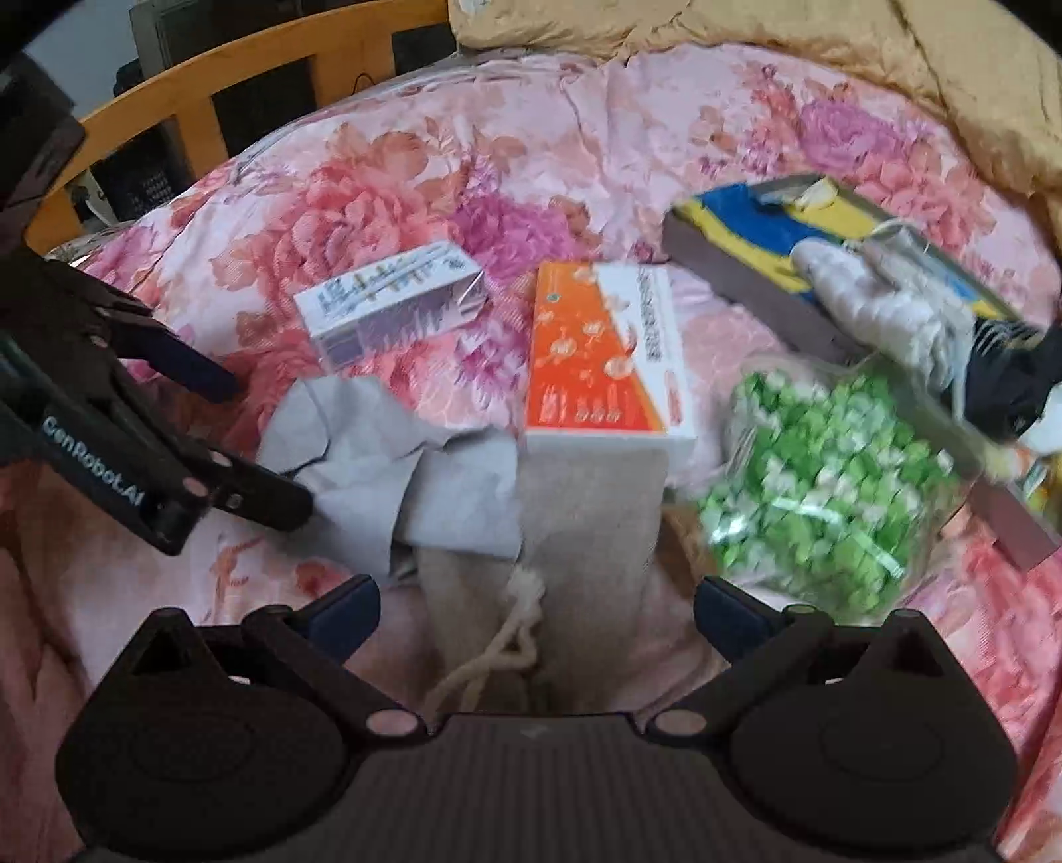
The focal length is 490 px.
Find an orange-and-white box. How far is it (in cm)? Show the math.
Position in the image: (601, 359)
Endpoints: (530, 347), (684, 355)
Size in pixels = sqrt((684 - 530)^2 + (355 - 347)^2) = 154 px
Actual size: about 7.8 cm
Depth = focal length * actual size / size in pixels = 490 * 7.8 / 154 = 24.8 cm
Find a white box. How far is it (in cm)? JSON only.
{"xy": [392, 303], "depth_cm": 27.2}
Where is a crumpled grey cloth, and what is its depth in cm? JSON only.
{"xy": [392, 465], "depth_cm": 18.4}
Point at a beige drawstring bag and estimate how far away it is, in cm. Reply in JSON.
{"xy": [591, 525], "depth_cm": 19.4}
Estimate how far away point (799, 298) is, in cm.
26.5
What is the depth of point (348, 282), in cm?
28.4
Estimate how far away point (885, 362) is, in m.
0.21
